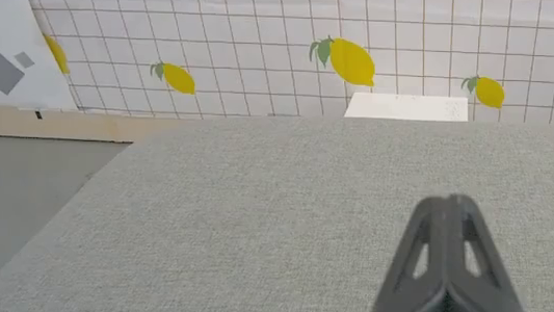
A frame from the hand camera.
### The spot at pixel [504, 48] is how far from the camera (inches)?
32.1

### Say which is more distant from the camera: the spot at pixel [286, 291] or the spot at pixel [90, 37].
spot at pixel [90, 37]

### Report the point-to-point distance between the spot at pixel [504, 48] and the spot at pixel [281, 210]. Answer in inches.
25.5

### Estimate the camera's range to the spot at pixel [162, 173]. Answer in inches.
16.7

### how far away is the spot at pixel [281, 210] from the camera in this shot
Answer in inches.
13.6

